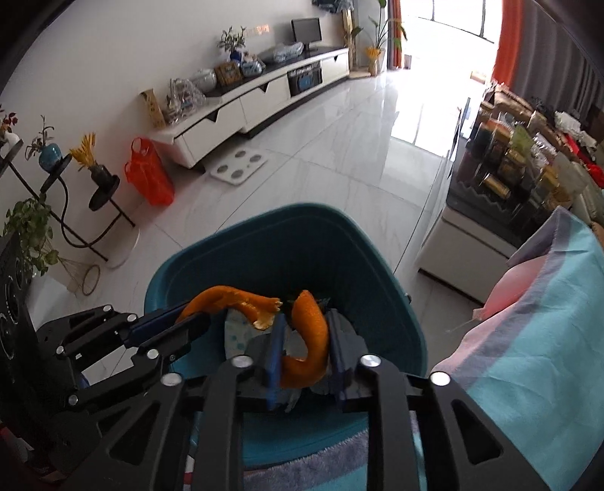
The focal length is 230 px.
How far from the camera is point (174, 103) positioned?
98.0 cm

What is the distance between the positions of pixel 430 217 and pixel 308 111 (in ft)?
4.316

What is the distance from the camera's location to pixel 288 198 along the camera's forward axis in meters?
1.121

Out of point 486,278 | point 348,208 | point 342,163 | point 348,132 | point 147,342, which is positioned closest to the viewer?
point 147,342

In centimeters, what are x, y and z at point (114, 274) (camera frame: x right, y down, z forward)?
(-110.8, 6.4, 102.5)

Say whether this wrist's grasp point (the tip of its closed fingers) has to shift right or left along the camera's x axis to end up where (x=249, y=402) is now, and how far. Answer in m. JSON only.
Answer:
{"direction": "left", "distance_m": 0.018}

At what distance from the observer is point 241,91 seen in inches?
45.15

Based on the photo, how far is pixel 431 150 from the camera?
50.29 inches

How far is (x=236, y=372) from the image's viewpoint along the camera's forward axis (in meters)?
0.069

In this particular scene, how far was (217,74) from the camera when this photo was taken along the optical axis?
111.0 centimetres

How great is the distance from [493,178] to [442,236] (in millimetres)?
305

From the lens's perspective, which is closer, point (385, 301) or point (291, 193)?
point (385, 301)

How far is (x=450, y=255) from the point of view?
0.640 m

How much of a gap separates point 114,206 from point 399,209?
1728mm

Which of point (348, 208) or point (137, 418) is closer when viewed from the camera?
point (137, 418)

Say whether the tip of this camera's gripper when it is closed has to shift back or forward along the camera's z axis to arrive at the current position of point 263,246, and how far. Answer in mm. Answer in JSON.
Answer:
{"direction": "forward", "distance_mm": 89}

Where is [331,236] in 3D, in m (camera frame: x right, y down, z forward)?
(0.025, -0.024, 0.205)

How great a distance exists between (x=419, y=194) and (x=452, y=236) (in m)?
0.607

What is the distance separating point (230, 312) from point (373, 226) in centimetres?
87.3

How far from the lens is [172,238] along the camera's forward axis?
107.8cm

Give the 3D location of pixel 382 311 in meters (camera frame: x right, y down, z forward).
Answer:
(0.064, 0.040, 0.179)

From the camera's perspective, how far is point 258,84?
1.212 metres

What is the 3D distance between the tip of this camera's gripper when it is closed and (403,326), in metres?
0.075

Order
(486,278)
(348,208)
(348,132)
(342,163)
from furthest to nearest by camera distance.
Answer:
1. (348,132)
2. (342,163)
3. (348,208)
4. (486,278)

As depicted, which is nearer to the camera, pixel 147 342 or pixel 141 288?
pixel 147 342

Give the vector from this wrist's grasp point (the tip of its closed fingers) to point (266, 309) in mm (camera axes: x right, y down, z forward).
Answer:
(-25, -6, 18)

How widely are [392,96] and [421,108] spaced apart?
33.2cm
